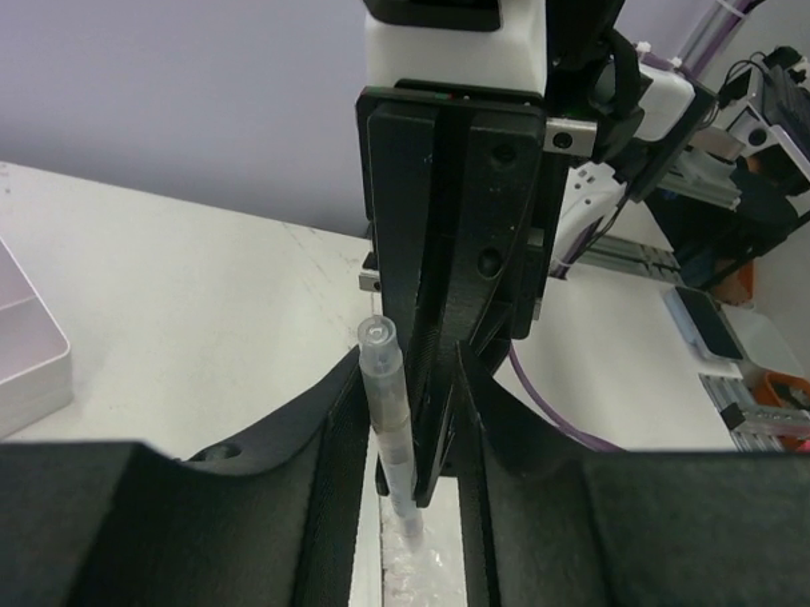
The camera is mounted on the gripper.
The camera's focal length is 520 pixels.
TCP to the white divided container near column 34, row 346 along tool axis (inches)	7
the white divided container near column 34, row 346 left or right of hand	left
